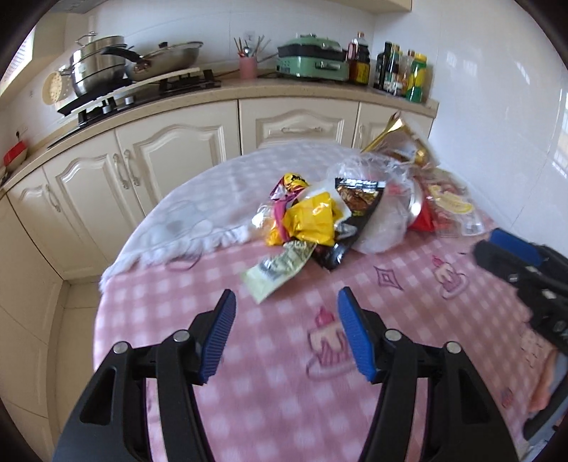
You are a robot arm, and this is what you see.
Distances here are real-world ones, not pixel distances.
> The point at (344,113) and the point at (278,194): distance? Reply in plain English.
About 60.6cm, straight-line.
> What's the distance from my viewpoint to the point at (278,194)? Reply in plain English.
The depth is 19.8cm.
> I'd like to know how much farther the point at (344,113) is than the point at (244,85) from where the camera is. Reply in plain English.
Roughly 10.4cm.
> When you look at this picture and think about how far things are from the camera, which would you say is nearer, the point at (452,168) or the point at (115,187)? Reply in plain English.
The point at (115,187) sits closer.
